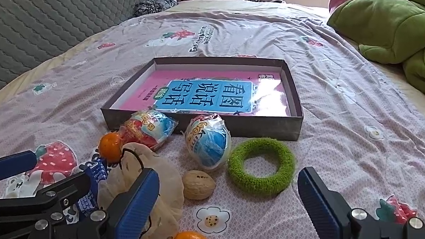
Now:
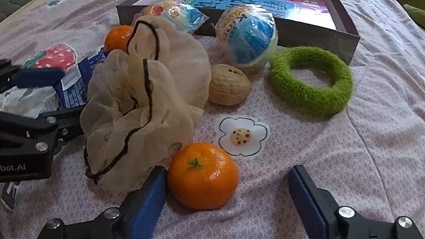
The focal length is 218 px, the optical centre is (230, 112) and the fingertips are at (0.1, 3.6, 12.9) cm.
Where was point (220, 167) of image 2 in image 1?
out of view
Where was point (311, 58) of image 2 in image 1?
[262, 148]
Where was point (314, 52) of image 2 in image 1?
[263, 142]
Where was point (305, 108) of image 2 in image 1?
[256, 193]
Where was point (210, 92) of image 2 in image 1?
[185, 195]
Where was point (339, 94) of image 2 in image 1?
[281, 179]
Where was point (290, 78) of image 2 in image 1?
[243, 174]
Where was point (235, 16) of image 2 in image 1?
[196, 131]
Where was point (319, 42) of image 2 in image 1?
[269, 128]
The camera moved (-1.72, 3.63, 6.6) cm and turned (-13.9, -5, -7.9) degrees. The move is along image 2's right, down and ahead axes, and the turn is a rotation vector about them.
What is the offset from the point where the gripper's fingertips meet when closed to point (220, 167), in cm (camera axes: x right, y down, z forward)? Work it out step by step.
Match in image 1: out of view, so can't triangulate
Estimated depth ≈ 10.5 cm
Right of the camera = (x − centre x) × depth / focal length = (220 − 230) × 10.5 / 218 = -0.5 cm
Down from the camera = (y − centre y) × depth / focal length = (167 − 112) × 10.5 / 218 = 2.6 cm
From the fingertips = (right, down, depth) − fingertips = (-0.5, 2.6, 10.5) − (0.1, 3.6, 12.9) = (-0.6, -1.0, -2.4) cm
Is that point where the fingertips would close? maybe
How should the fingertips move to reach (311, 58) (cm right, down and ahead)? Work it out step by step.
Match in image 1: (262, 148)
Lens distortion: too large to triangulate
Estimated depth ≈ 18.7 cm
Right of the camera ≈ 7.6 cm
Down from the camera ≈ -5.0 cm
From the fingertips = (right, down, depth) − fingertips = (7.6, -5.0, 18.7) − (0.1, 3.6, 12.9) = (7.5, -8.6, 5.8) cm
Is that point where the fingertips would close? no
